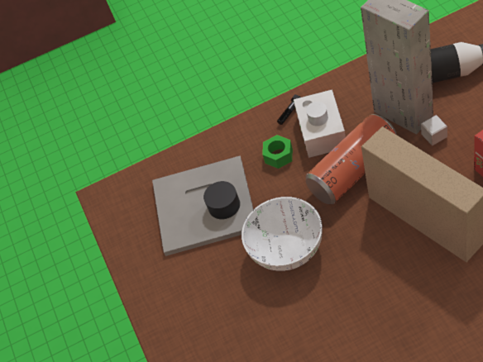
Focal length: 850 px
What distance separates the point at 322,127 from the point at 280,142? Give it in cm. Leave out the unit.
6.6
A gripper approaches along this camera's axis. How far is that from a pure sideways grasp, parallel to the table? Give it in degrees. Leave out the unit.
52
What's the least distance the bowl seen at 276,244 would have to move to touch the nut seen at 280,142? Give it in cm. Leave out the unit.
8.3
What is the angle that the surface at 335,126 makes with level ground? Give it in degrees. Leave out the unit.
0
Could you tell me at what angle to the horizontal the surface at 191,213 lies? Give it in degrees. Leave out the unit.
0
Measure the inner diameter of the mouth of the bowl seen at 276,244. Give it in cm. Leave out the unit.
9.9
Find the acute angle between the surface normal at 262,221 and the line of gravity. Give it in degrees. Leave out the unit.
58
